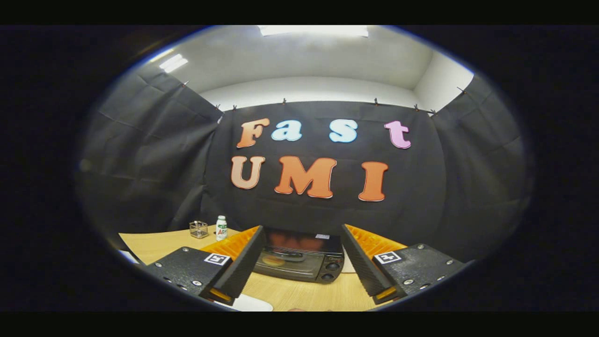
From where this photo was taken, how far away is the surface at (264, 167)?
103.6 cm

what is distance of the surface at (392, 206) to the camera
79.7 cm

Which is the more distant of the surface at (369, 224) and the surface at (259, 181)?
the surface at (259, 181)

